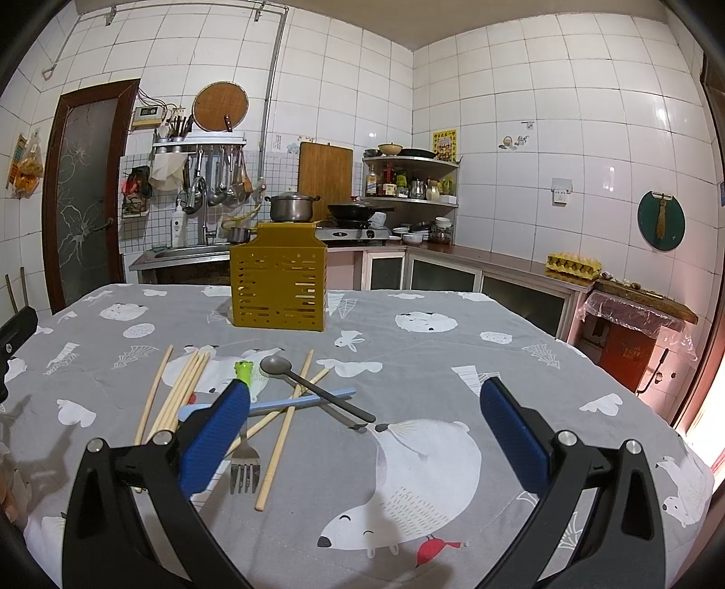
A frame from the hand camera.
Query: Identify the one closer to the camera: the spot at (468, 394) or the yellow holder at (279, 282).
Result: the spot at (468, 394)
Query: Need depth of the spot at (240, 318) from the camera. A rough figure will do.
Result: 42 centimetres
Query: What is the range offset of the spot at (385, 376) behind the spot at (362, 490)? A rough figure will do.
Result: 15 centimetres
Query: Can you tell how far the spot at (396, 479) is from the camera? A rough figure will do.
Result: 17 centimetres
